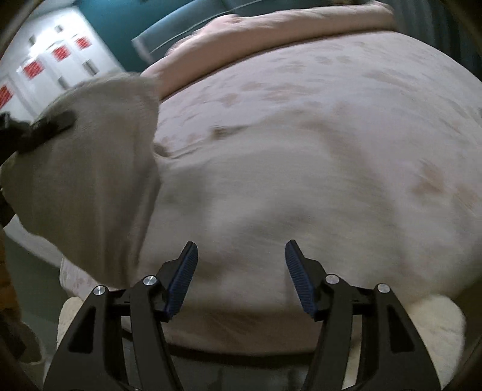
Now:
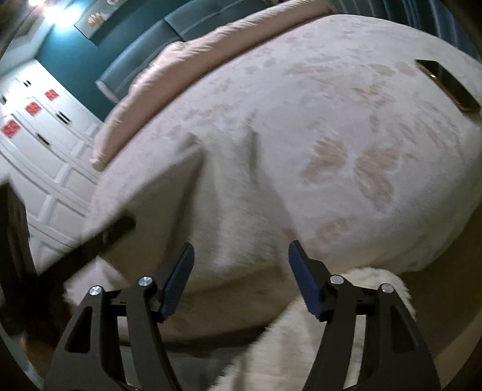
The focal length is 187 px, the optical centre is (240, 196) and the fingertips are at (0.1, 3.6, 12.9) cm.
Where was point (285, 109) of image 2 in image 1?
[380, 112]
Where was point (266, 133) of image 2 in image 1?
[367, 131]
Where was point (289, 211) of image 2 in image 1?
[403, 229]
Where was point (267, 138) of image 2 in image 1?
[369, 136]
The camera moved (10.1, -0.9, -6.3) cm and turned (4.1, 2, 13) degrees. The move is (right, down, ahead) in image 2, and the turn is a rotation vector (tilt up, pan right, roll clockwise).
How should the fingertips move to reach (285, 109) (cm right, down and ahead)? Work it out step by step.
Same point in image 1: (380, 112)
Lens distortion: too large to triangulate
Depth by eye ≈ 29.0 cm
Right of the camera ≈ 7.8 cm
Down from the camera ≈ -15.1 cm
Offset = (right, down, depth) - fingertips = (7.8, -15.1, 29.0) - (0.1, 3.6, 12.9) = (7.7, -18.7, 16.1) cm
Between the fingers? no
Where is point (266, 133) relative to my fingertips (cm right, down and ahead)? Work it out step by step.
Same point in image 1: (367, 131)
Lens distortion: too large to triangulate
Depth by eye ≈ 28.0 cm
Right of the camera ≈ 4.1 cm
Down from the camera ≈ -9.9 cm
Offset = (right, down, depth) - fingertips = (4.1, -9.9, 28.0) - (0.1, 3.6, 12.9) = (4.0, -13.5, 15.1) cm
Between the fingers? no
